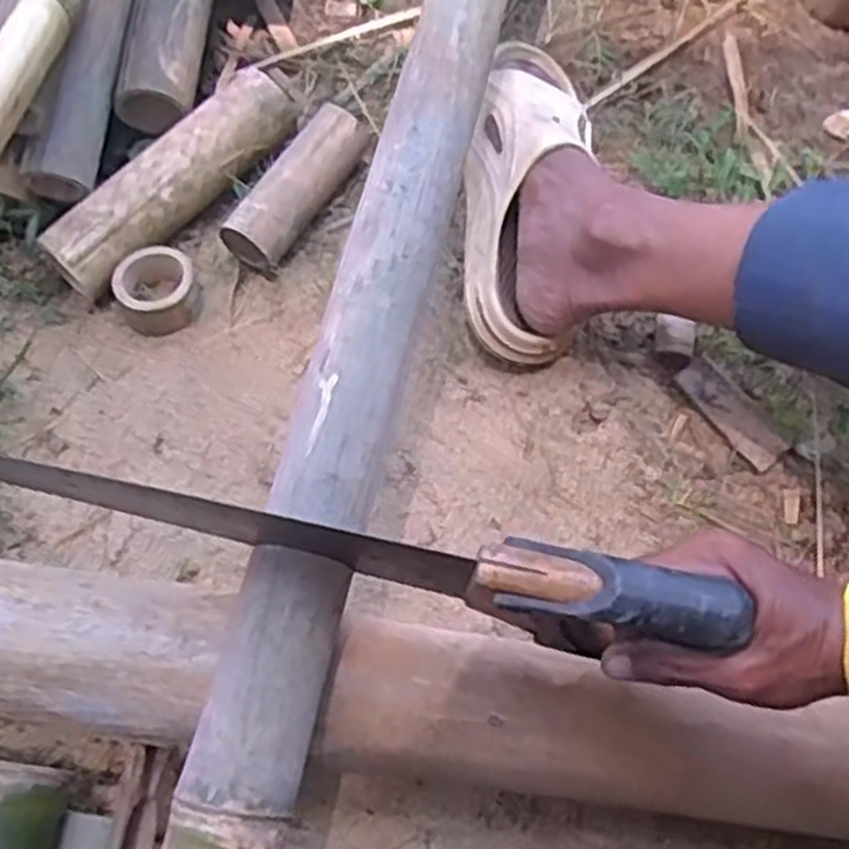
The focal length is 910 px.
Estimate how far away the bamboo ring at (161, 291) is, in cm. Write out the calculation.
Endpoints: (111, 291), (201, 291)
Real size ≈ 7.4 cm
Apparent size = 201 - 111 = 90 px
Distance from the camera = focal length × real size / apparent size = 910 × 7.4 / 90 = 74.8 cm
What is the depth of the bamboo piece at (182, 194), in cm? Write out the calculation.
Endpoints: (60, 272), (282, 88)
Real size ≈ 24.9 cm
Apparent size = √((282 - 60)² + (272 - 88)²) = 288 px
Distance from the camera = focal length × real size / apparent size = 910 × 24.9 / 288 = 78.7 cm
